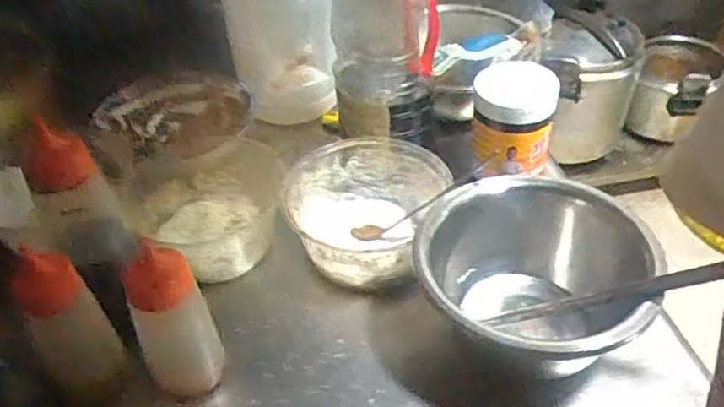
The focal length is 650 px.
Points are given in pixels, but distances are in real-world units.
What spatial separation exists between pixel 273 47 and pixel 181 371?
18.10 inches

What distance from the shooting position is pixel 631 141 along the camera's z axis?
2.067m

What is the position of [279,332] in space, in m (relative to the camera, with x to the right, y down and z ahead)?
(-0.077, 0.121, 0.610)

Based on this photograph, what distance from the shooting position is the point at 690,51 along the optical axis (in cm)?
214.0

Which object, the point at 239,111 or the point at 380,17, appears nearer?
the point at 380,17

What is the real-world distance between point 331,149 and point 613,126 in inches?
61.27

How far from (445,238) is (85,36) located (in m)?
0.677

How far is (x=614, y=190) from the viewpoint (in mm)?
2115

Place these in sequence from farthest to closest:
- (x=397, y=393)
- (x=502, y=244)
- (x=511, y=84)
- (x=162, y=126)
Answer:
1. (x=162, y=126)
2. (x=511, y=84)
3. (x=502, y=244)
4. (x=397, y=393)

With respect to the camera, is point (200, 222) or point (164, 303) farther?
point (200, 222)

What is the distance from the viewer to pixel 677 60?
2.112 m

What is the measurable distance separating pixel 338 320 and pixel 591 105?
151.9 centimetres

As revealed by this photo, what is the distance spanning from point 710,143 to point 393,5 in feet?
1.492

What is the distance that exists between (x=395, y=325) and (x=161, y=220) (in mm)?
290

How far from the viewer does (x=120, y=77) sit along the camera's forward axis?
3.322ft

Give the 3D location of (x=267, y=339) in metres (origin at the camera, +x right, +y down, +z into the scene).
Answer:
(-0.087, 0.126, 0.602)

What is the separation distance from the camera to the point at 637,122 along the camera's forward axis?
81.27 inches

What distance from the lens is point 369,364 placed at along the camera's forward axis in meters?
0.571

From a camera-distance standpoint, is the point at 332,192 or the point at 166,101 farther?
the point at 166,101

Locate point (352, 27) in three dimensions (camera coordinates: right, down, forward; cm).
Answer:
(-1.1, -19.7, 72.5)

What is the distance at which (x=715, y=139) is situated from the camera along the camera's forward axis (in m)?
0.287

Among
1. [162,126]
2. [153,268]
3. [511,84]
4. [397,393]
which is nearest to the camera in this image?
[153,268]

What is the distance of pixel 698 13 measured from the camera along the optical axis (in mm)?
2434
